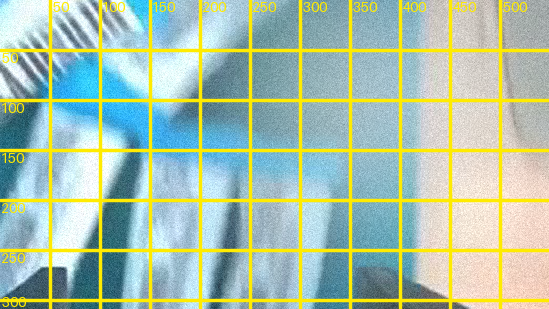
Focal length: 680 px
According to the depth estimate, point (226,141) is 21.6 cm from the camera.
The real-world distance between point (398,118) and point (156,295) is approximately 8.8 cm.
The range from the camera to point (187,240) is 20.9 cm.
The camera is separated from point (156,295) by 20.6 cm.
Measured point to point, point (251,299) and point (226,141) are 5.0 cm apart.
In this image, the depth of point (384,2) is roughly 20.3 cm.
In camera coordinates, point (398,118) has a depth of 18.3 cm.
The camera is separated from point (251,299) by 21.0 cm.
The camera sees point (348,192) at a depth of 21.4 cm.
